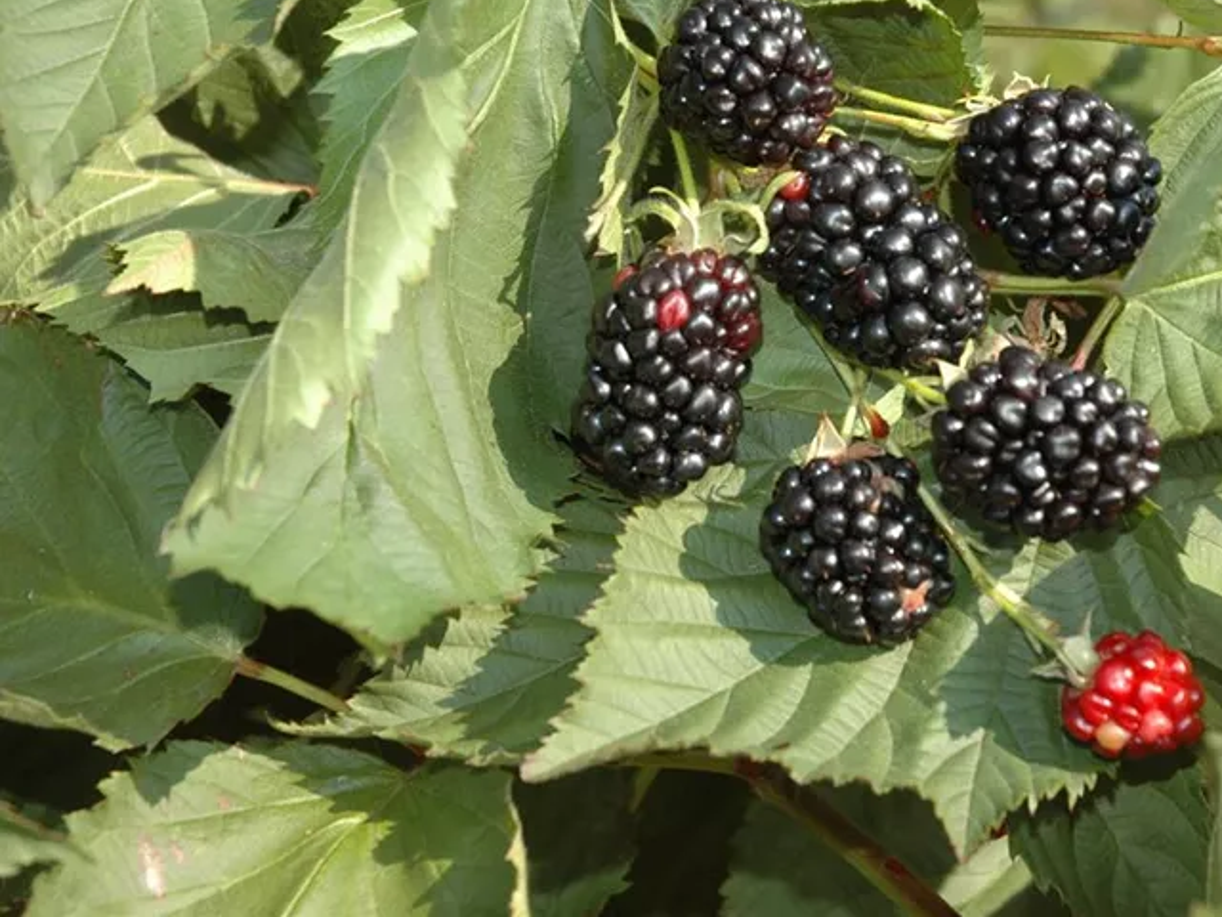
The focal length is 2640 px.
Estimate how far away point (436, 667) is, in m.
0.28
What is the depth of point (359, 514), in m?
0.26
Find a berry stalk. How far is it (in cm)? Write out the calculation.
Position in the image: (1003, 591)
Opposite edges: (919, 486), (1083, 681)
Apparent size = √((1083 − 919)² + (681 − 486)²) = 255 px
Physical size ≈ 2.6 cm
Distance = focal length × physical size ÷ apparent size = 2640 × 2.6 ÷ 255 = 26.9 cm
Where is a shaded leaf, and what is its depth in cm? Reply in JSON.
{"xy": [443, 339], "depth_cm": 27.0}
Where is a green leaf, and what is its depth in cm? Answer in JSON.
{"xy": [856, 698], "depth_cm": 26.7}
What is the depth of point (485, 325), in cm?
27.5
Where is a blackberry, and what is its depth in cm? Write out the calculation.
Position in the image: (669, 371)
Opposite edges: (631, 493), (705, 251)
Apparent size = √((705 − 631)² + (493 − 251)²) = 253 px
Physical size ≈ 2.5 cm
Distance = focal length × physical size ÷ apparent size = 2640 × 2.5 ÷ 253 = 26.1 cm
